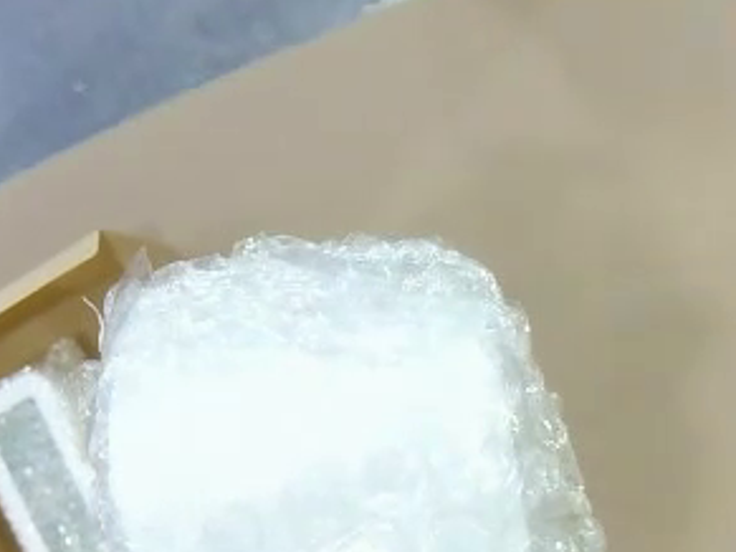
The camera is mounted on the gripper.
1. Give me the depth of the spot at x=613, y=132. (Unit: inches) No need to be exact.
21 in
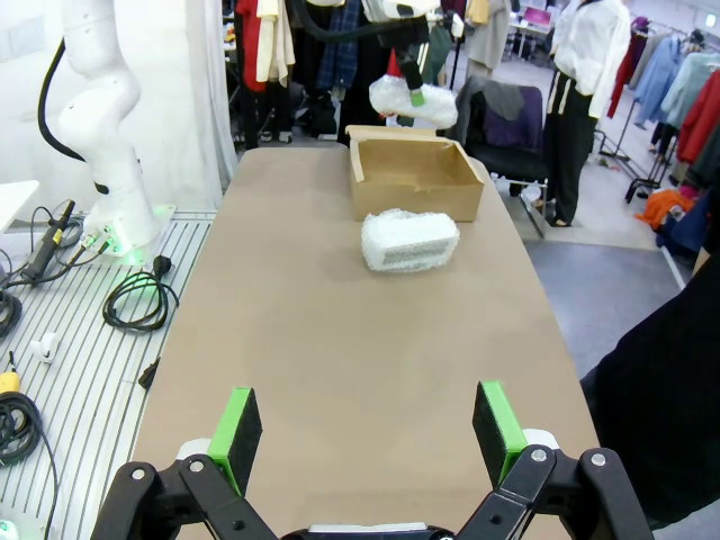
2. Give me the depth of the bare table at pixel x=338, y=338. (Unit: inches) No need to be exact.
22 in
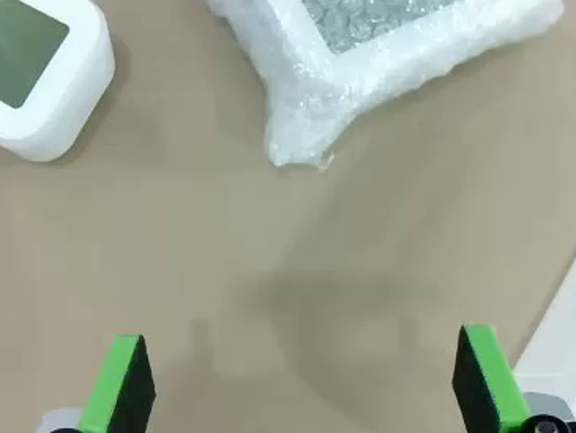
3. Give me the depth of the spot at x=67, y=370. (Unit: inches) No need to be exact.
10 in
